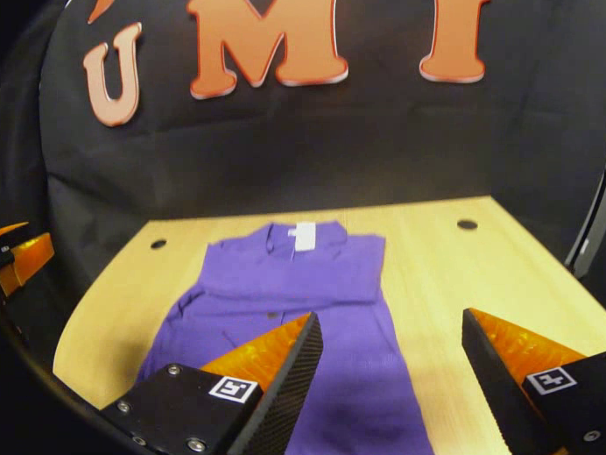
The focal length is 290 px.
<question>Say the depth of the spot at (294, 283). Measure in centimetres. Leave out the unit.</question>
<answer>49.8</answer>
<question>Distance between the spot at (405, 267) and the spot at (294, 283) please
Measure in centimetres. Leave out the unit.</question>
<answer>22.1</answer>
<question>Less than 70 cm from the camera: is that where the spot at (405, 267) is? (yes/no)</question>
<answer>yes</answer>
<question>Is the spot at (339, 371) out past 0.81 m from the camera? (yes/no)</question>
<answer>no</answer>
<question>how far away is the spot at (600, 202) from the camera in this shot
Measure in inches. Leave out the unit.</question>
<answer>20.4</answer>
